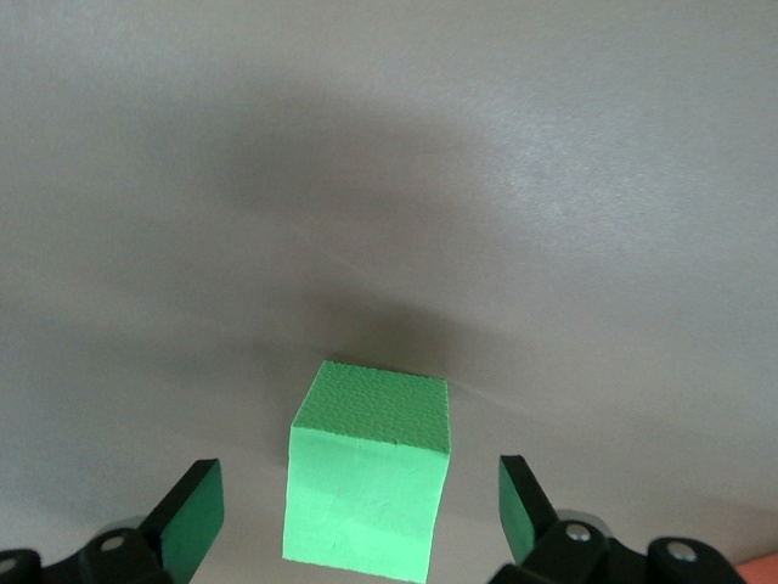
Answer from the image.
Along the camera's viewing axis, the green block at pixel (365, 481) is 179 mm out.
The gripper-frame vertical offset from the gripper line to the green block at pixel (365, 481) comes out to 13 mm down.
